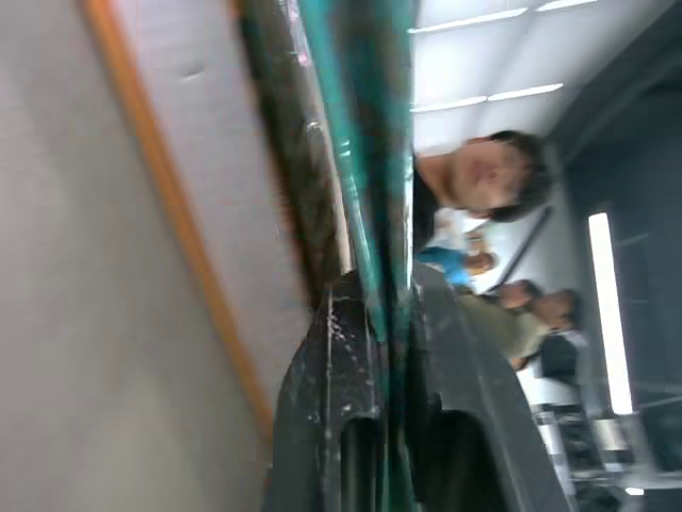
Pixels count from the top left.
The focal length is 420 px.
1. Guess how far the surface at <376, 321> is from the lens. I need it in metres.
approximately 0.072m
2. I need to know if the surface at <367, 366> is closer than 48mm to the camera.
no
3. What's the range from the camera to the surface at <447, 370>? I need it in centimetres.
approximately 6.3cm
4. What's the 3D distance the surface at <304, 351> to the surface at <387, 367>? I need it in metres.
approximately 0.017m
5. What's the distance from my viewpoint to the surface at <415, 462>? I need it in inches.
approximately 2.6in
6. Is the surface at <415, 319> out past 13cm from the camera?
no
